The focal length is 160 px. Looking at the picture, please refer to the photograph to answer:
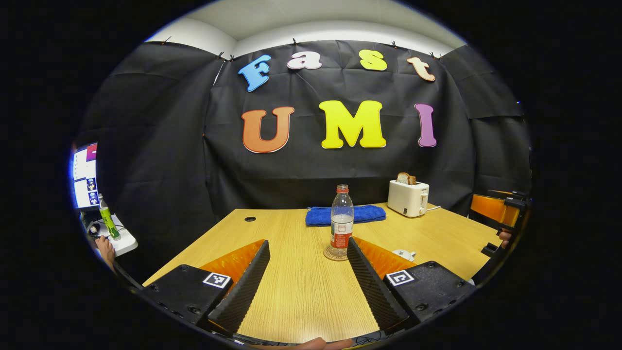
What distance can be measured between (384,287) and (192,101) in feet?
3.49

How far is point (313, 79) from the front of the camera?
71.6 centimetres

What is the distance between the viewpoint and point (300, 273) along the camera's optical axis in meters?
0.29

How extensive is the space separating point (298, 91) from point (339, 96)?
0.756 feet

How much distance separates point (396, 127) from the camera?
70.2 cm

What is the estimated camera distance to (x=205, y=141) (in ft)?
2.42

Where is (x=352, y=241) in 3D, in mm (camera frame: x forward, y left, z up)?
(135, -42, -69)

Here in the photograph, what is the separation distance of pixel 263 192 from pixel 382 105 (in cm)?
83.9

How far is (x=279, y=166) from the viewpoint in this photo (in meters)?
0.77

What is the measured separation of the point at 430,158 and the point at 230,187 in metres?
1.17

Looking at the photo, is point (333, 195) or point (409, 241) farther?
point (333, 195)

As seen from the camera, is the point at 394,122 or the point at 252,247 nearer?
the point at 252,247

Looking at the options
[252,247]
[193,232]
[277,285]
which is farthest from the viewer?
[193,232]

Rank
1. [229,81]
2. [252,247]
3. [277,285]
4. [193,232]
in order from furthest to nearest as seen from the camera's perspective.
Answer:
1. [229,81]
2. [193,232]
3. [277,285]
4. [252,247]

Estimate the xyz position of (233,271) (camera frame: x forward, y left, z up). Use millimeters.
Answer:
(84, 55, -77)

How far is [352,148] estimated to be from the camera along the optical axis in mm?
739

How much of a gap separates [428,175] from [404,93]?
571 mm

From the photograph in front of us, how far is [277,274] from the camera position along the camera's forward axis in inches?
11.33

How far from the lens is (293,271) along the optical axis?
11.80 inches

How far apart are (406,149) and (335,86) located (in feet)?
1.81

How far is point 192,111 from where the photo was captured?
2.018 ft

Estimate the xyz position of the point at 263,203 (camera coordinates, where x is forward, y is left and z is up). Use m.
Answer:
(0.801, 0.240, -0.152)
